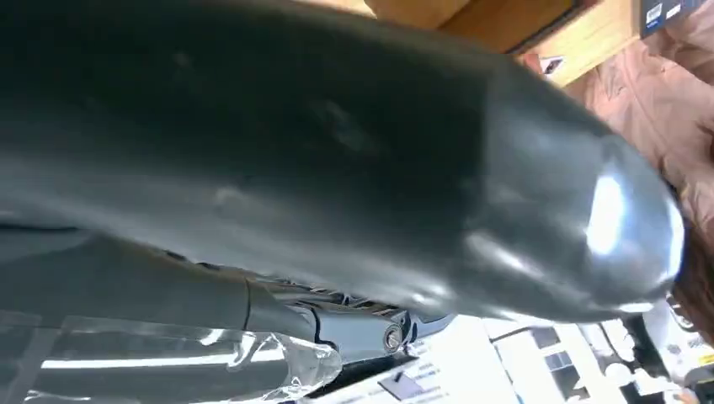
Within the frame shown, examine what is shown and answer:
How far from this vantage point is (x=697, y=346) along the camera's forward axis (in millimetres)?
1318

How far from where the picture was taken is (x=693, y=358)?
132.1 centimetres

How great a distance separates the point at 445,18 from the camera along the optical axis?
0.857 ft

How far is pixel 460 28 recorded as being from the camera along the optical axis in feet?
0.836

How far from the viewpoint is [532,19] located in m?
0.223

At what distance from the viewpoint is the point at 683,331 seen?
134.7 cm

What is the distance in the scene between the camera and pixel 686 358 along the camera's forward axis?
4.363 feet
